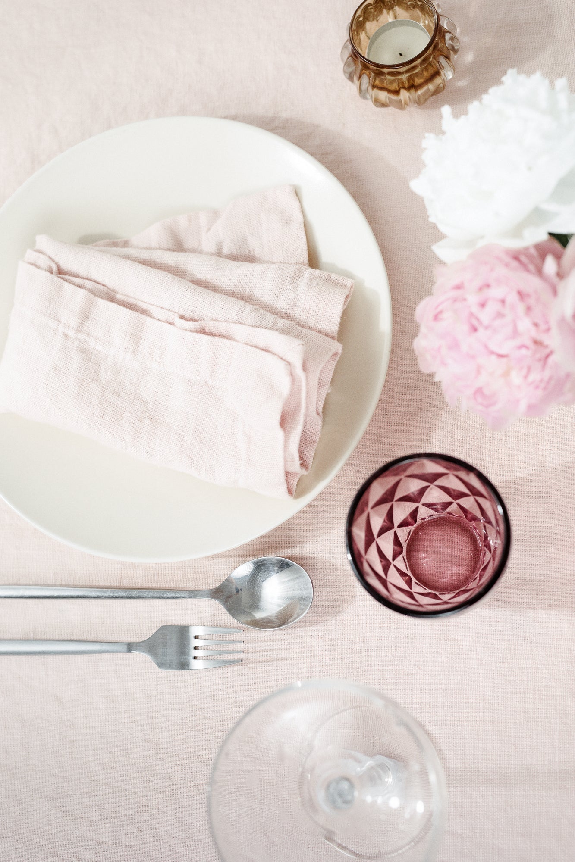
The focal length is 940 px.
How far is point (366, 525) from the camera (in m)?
0.497
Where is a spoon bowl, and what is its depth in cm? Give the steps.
Pixel: (267, 593)
Edges: (213, 596), (312, 589)
Size in pixels = √((312 − 213)² + (596 − 589)²) = 99 px
Physical size ≈ 5.7 cm
Depth = focal length × physical size ÷ size in pixels = 940 × 5.7 ÷ 99 = 54.1 cm
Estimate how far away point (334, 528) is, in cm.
54.6
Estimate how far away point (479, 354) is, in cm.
37.4
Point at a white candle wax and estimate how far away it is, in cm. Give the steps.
Pixel: (397, 41)
Edges: (367, 54), (426, 31)
Size in pixels = √((426 − 367)² + (54 − 31)²) = 63 px
Physical size ≈ 3.8 cm
Depth = focal length × physical size ÷ size in pixels = 940 × 3.8 ÷ 63 = 56.7 cm
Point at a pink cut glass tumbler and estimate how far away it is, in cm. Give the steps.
Pixel: (427, 534)
Edges: (346, 534), (510, 534)
Size in pixels = 510 − 346 = 164 px
Physical size ≈ 8.9 cm
Depth = focal length × physical size ÷ size in pixels = 940 × 8.9 ÷ 164 = 51.0 cm
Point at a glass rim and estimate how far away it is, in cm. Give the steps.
Pixel: (475, 594)
Edges: (381, 467), (473, 603)
Size in pixels = √((473 − 381)² + (603 − 467)²) = 164 px
Physical size ≈ 8.4 cm
Depth = focal length × physical size ÷ size in pixels = 940 × 8.4 ÷ 164 = 48.1 cm
